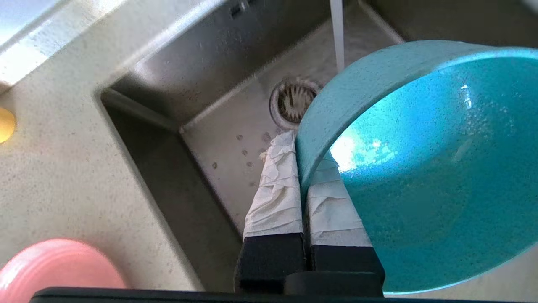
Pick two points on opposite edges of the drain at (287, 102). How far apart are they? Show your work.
Real size ≈ 10.4 cm
Opposite edges: (275, 123), (303, 79)
Size in the image = √((303 − 275)² + (123 − 79)²) = 52 px
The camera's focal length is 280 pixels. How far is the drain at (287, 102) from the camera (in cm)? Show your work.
Distance = focal length × real size / size in the image = 280 × 10.4 / 52 = 56.0 cm
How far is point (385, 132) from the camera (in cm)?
15.5
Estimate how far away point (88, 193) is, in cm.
34.5
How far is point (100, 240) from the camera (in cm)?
32.8
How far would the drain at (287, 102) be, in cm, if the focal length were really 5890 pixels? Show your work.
Distance = focal length × real size / size in the image = 5890 × 10.4 / 52 = 1178.0 cm
